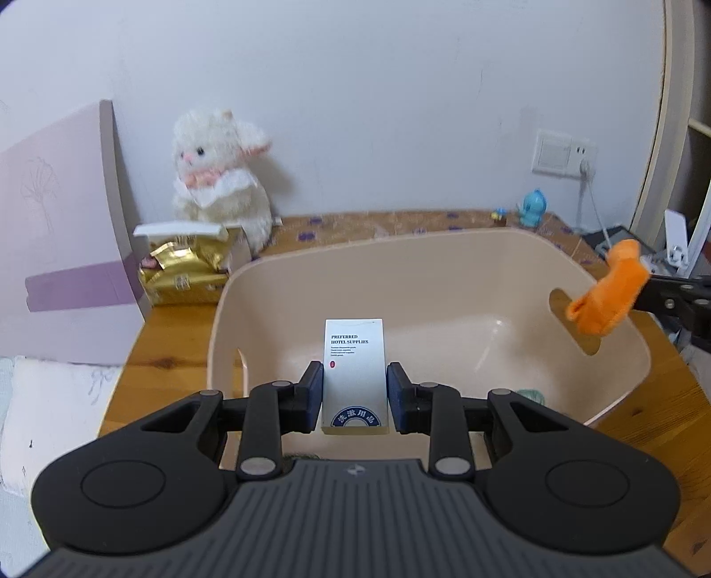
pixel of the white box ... 354,376
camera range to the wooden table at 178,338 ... 35.9 cm
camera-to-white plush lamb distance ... 42.0 cm
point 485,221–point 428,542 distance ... 60.6 cm
